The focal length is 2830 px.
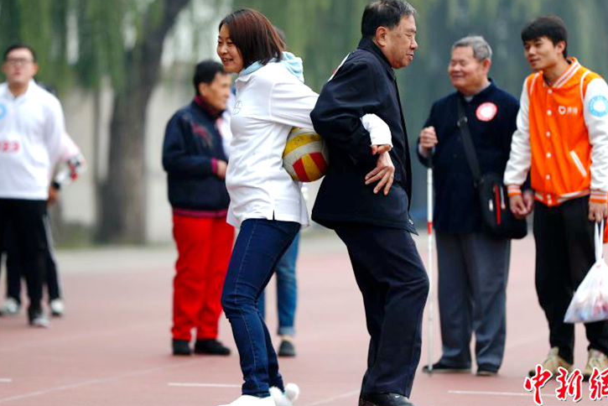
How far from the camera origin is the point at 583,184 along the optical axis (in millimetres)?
15814

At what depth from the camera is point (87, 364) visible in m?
18.3

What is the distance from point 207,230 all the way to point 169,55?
28.9 metres

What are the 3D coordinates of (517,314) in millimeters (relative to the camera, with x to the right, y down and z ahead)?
(1960, 1018, 25958)

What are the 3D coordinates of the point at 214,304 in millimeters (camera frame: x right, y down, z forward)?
(-609, 692, 19220)

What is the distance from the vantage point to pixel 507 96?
1733 centimetres

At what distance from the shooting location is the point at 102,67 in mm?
43522

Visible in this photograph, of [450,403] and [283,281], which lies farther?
[283,281]

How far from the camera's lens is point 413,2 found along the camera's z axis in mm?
50619

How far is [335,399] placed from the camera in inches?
587

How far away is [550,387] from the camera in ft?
51.6

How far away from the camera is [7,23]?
41925mm

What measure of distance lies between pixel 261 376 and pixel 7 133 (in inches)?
392

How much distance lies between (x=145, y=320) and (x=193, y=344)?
13.8 ft

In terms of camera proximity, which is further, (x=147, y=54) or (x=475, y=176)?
(x=147, y=54)

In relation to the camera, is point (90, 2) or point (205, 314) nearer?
point (205, 314)

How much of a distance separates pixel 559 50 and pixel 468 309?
84.0 inches

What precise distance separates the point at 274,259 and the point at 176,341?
6152mm

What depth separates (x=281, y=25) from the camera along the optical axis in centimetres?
4693

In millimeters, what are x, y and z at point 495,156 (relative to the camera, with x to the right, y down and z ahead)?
(1161, -283, 17188)

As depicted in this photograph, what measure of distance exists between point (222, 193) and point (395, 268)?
6.34 metres

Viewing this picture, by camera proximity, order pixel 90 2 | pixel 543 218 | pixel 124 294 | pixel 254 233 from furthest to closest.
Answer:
1. pixel 90 2
2. pixel 124 294
3. pixel 543 218
4. pixel 254 233

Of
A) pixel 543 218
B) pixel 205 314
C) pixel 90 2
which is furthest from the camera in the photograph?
pixel 90 2
